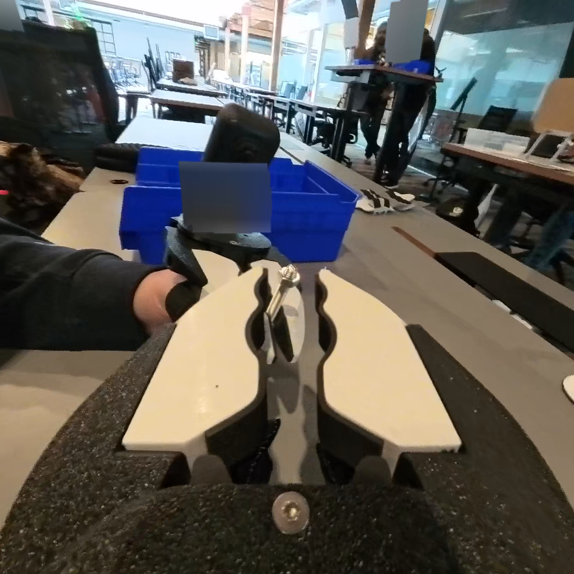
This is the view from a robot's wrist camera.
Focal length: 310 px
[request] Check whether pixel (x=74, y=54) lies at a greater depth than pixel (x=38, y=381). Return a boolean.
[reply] true
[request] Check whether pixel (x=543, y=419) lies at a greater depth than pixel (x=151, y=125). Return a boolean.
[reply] false
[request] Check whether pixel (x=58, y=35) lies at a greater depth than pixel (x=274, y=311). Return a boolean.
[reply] true
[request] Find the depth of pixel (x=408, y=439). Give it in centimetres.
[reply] 6.1 centimetres
